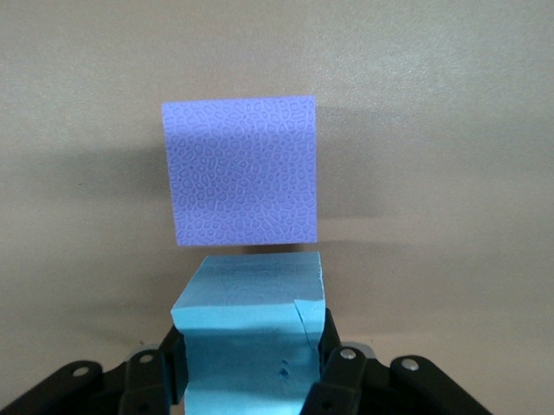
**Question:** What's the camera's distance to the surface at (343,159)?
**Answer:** 188 millimeters

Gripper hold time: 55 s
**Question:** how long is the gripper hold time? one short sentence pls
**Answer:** The gripper hold time is 55 s.

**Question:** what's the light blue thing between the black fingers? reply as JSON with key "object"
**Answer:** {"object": "block"}

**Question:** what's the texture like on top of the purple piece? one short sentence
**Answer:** It has a raised, pebbly pattern of small irregular rounded shapes.

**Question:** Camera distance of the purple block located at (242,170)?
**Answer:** 131 millimeters

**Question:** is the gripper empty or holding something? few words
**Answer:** Holding something

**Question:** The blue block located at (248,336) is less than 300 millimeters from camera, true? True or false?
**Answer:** true

